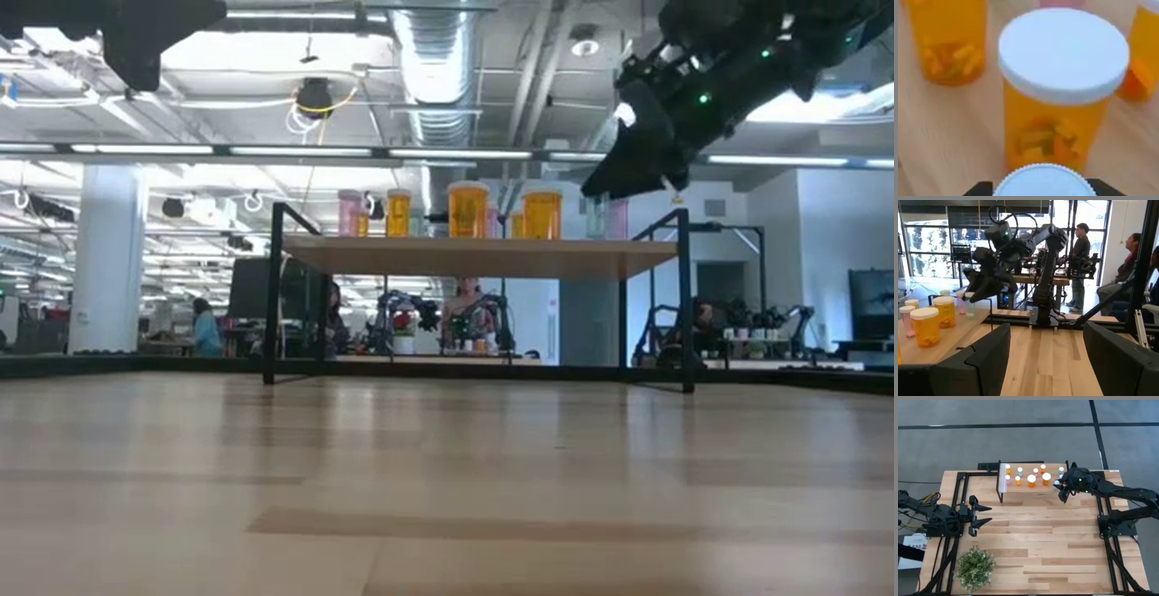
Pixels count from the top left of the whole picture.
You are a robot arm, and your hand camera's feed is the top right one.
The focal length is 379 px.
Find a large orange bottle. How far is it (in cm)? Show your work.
Location: (1062, 72)
Edge pixels: (1003, 89), (1116, 89)
Size in the image = 1116 - 1003 = 113 px
Real size ≈ 4.0 cm
Depth = focal length * real size / size in the image = 379 * 4.0 / 113 = 13.4 cm
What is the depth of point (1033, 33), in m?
0.133
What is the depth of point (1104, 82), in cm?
12.1
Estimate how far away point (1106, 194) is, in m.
0.094
